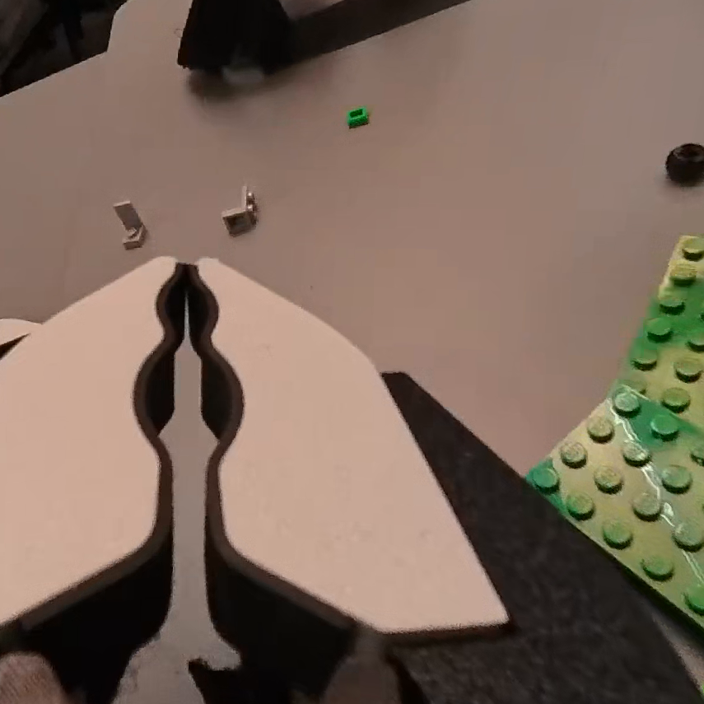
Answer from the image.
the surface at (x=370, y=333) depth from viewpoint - 20.4 centimetres
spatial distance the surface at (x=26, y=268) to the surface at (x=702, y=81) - 28.8 centimetres
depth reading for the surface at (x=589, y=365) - 18.5 centimetres
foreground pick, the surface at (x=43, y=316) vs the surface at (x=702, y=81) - The surface at (x=702, y=81)
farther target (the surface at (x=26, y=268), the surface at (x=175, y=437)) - The surface at (x=26, y=268)
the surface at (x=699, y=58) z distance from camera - 24.8 centimetres
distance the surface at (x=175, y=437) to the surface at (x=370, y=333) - 6.6 centimetres
